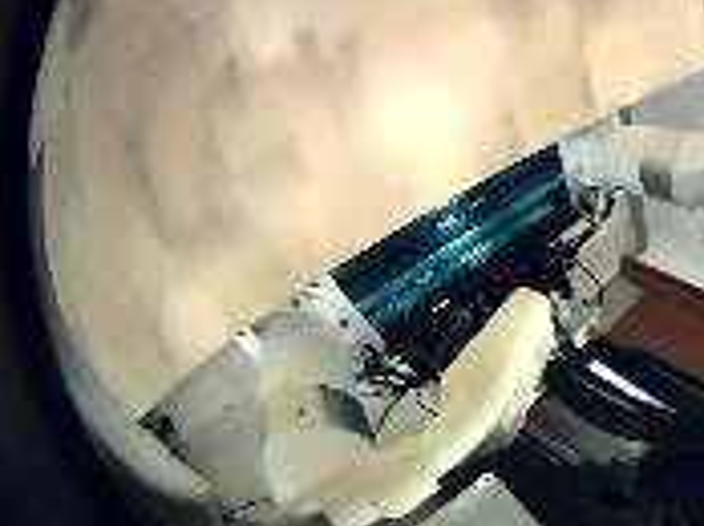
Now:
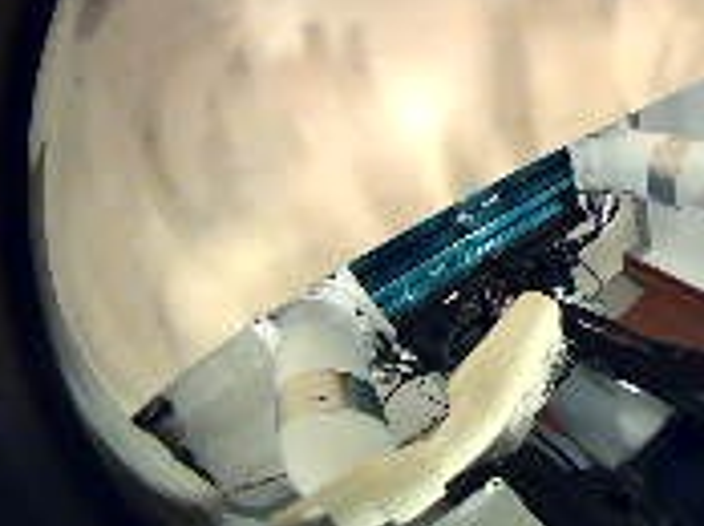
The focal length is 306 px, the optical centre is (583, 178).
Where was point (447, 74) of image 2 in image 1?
[432, 76]
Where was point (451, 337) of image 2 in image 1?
[444, 346]
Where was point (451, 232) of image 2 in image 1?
[438, 236]
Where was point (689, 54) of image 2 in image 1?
[679, 51]
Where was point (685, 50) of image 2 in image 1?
[675, 47]
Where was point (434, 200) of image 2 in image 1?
[421, 202]
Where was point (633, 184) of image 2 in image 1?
[626, 181]
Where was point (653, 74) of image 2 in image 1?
[642, 73]
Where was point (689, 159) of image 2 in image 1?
[684, 155]
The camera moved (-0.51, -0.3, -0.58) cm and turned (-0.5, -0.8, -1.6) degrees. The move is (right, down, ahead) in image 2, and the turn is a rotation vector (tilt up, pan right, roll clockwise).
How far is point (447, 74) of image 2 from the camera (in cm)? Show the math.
In image 1: (432, 76)
Lens distortion: too large to triangulate
Depth: about 26.3 cm
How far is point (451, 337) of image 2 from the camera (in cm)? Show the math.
In image 1: (444, 346)
Lens distortion: too large to triangulate
Depth: about 39.4 cm
